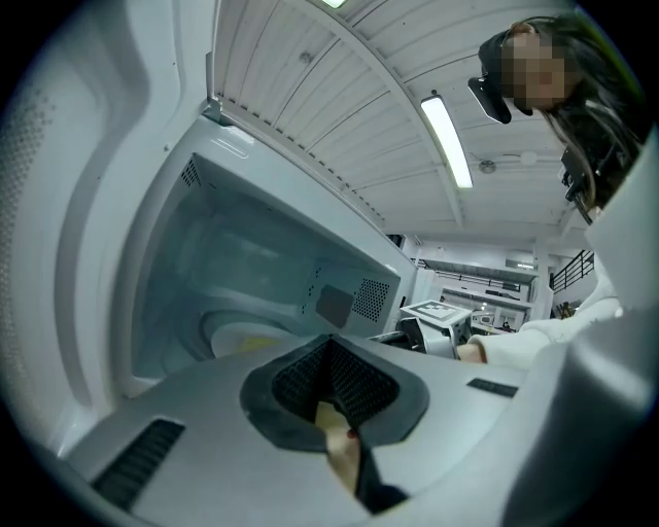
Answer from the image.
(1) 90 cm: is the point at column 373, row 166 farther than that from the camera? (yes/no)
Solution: yes
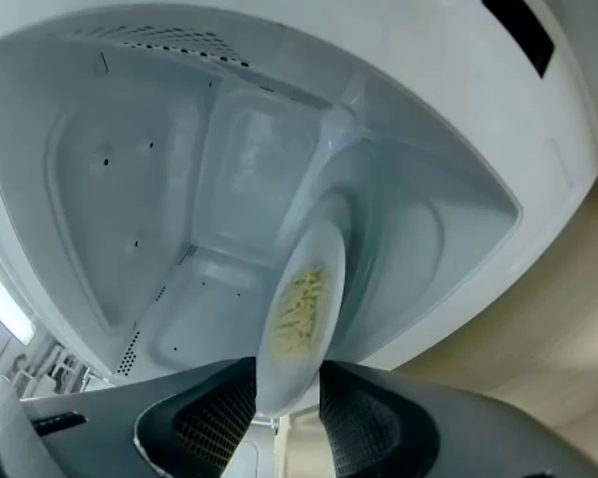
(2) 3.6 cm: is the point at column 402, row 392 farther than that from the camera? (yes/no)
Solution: yes
